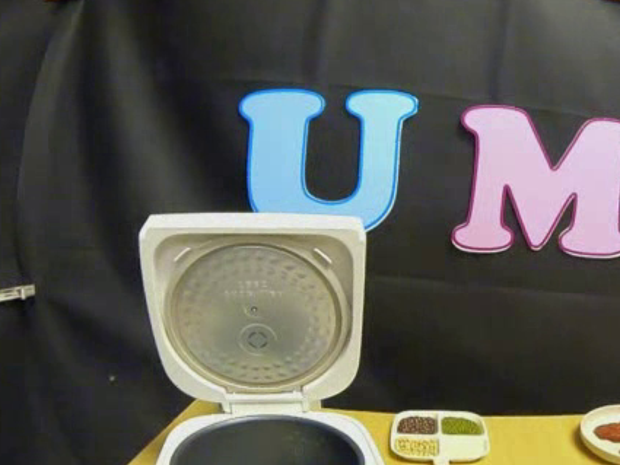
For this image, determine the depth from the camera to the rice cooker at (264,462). 51.6 cm
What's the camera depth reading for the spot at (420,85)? 81.4 cm
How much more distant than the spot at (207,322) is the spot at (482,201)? 27.9 cm
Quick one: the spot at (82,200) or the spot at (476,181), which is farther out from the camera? The spot at (82,200)
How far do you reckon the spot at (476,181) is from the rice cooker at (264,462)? 63.4 cm
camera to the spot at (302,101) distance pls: 86.8 cm
